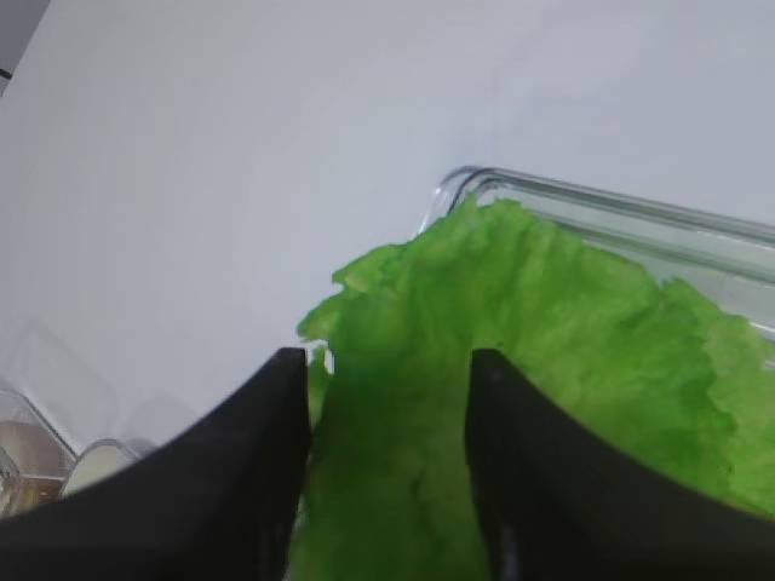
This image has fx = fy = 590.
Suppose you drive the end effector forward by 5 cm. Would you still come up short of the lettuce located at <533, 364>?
No.
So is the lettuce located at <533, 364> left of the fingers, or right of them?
My answer: right.
